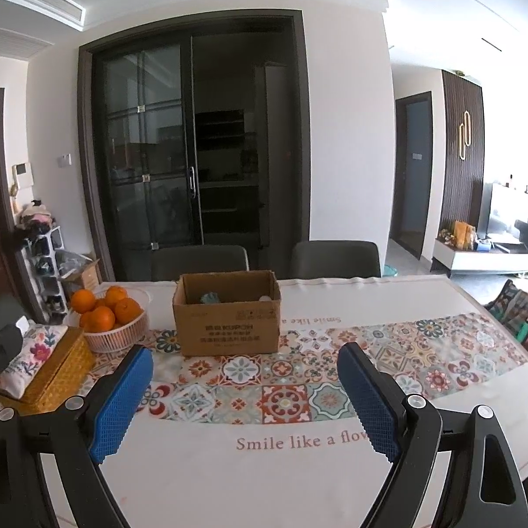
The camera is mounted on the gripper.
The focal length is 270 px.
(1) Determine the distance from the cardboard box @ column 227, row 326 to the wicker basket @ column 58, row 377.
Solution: 390 millimeters
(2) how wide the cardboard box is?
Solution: 227 millimeters
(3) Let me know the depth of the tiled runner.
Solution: 520 millimeters
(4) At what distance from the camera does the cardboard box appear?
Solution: 578 millimeters
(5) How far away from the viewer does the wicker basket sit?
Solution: 432 millimeters
